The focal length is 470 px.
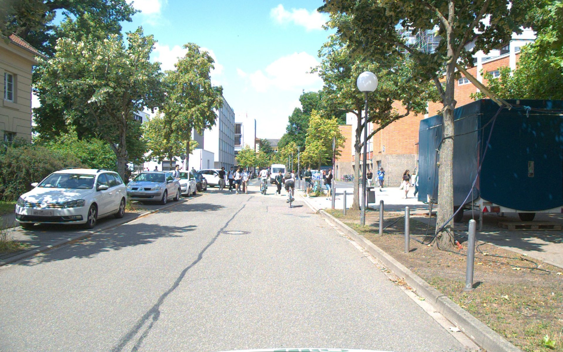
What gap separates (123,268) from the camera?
7.62m

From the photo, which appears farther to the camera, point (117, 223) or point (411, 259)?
point (117, 223)

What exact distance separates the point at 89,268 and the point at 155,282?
172 cm

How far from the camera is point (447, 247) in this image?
8626 millimetres

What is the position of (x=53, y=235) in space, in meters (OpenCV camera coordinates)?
(-5.46, 1.38, 11.11)

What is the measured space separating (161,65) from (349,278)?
39.9 feet

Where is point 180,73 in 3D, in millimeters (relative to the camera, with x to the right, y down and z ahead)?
(-7122, -6426, 31928)

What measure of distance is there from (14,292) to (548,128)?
1132 cm

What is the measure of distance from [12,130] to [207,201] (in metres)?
12.0

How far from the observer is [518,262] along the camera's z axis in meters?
7.47

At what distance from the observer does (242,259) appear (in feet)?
27.5

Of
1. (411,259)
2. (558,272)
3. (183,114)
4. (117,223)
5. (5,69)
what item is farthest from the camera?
(183,114)

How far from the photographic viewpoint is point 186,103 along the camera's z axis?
99.7 ft

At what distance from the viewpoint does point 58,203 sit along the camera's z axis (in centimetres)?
1144

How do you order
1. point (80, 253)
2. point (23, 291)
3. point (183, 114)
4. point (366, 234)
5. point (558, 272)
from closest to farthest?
point (23, 291), point (558, 272), point (80, 253), point (366, 234), point (183, 114)

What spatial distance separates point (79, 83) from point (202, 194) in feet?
52.2

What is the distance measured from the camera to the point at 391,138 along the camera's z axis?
153 feet

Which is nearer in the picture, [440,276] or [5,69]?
[440,276]

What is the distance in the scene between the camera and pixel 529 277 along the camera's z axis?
6.51 meters

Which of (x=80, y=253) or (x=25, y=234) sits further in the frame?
(x=25, y=234)

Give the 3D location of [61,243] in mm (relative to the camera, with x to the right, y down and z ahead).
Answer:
(-4703, 1409, 9907)

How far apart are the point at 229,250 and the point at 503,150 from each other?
687cm

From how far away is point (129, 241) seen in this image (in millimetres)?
10537
